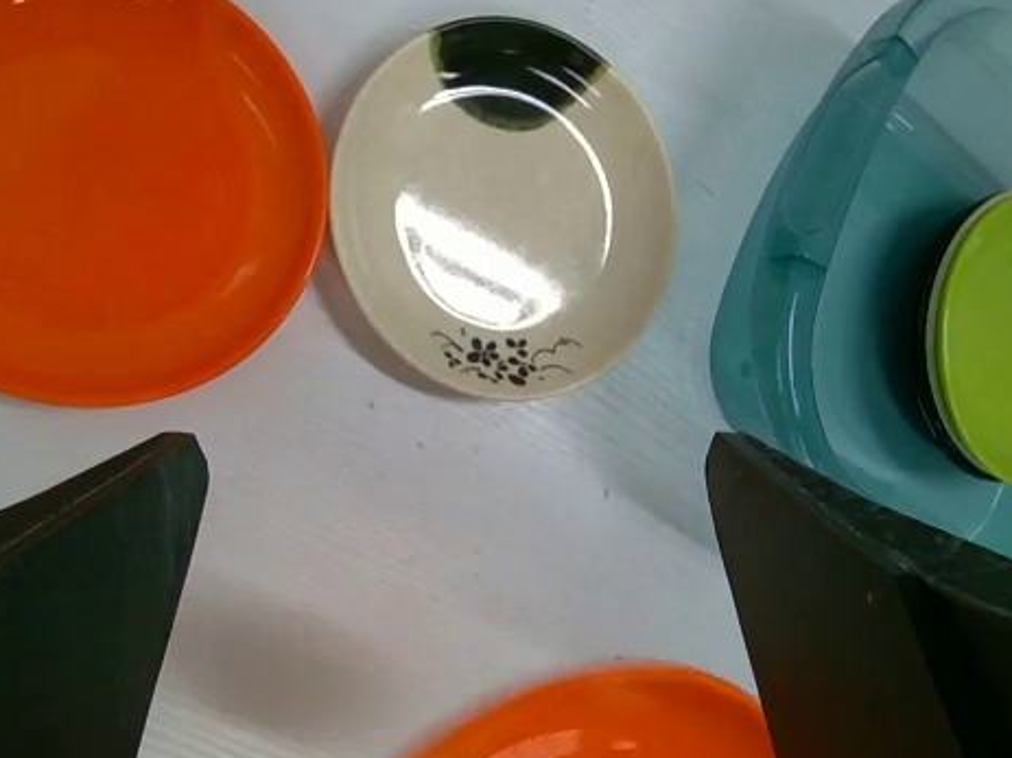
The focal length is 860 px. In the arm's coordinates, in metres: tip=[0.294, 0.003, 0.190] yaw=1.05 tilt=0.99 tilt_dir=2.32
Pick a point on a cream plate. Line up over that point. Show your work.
Cream plate: at (506, 219)
Going straight down, the gripper lands at: (271, 417)
Error right in the picture ≈ 0.092 m
Error up in the picture ≈ 0.078 m
Picture right, in the arm's axes = (cos(yaw), sin(yaw)) = (cos(1.05), sin(1.05)) = (0.498, 0.867)
Picture up, in the arm's axes = (-sin(yaw), cos(yaw)) = (-0.867, 0.498)
Move = error right · picture right + error up · picture up = 0.092 · (0.498, 0.867) + 0.078 · (-0.867, 0.498) = (-0.022, 0.119) m
Goal = tip + move = (0.294, 0.003) + (-0.022, 0.119) = (0.272, 0.122) m
Length of the move = √((-0.022)² + 0.119²) = 0.121 m
Already lined up (within 0.02 m)? 0.121 ≥ 0.02, so no
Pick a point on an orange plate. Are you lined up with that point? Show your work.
Orange plate: at (73, 164)
Going straight down, the gripper lands at: (271, 417)
Error right in the picture ≈ -0.067 m
Error up in the picture ≈ 0.085 m
Picture right, in the arm's axes = (cos(yaw), sin(yaw)) = (cos(1.05), sin(1.05)) = (0.498, 0.867)
Picture up, in the arm's axes = (-sin(yaw), cos(yaw)) = (-0.867, 0.498)
Move = error right · picture right + error up · picture up = -0.067 · (0.498, 0.867) + 0.085 · (-0.867, 0.498) = (-0.107, -0.016) m
Goal = tip + move = (0.294, 0.003) + (-0.107, -0.016) = (0.187, -0.013) m
Length of the move = √((-0.107)² + (-0.016)²) = 0.108 m
Lined up (within 0.02 m)? 0.108 ≥ 0.02, so no
